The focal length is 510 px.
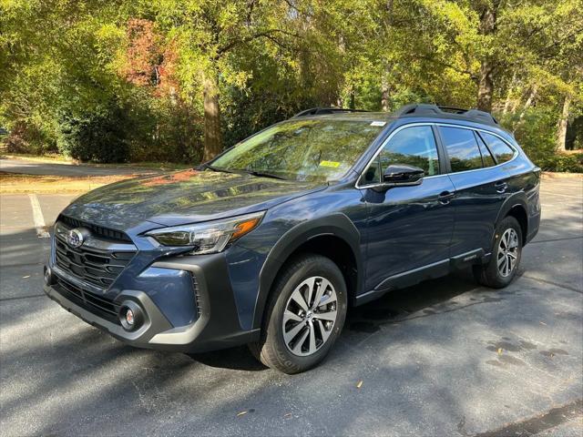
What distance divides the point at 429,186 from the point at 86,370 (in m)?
2.94

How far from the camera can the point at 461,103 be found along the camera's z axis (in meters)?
24.3

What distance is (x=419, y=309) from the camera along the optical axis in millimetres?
4766

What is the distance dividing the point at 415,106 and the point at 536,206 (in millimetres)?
2386

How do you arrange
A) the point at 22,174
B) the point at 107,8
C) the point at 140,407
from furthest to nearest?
the point at 22,174
the point at 107,8
the point at 140,407

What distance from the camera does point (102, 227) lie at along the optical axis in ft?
9.83

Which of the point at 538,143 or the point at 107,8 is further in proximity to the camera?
the point at 538,143

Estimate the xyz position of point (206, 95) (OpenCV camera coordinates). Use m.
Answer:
(-2.43, -3.52, 14.40)

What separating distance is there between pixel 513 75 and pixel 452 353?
17948mm

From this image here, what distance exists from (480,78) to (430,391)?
17.6 meters

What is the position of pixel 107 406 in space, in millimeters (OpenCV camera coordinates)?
(-1084, 1105, 2967)

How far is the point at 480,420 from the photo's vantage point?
9.87 feet

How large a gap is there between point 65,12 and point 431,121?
11.8 m

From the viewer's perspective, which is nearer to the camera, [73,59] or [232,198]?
[232,198]

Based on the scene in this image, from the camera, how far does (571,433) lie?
2.92 metres

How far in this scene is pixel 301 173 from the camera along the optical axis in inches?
151

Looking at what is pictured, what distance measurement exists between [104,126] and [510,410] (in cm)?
2369

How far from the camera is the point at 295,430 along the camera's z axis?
281 centimetres

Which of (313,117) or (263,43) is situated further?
(263,43)

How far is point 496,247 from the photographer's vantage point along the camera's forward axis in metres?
5.18

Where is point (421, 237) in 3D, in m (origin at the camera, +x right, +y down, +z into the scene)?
(1.06, 0.15, 4.12)

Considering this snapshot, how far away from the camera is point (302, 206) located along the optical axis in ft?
10.7

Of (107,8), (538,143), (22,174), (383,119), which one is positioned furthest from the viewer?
(538,143)
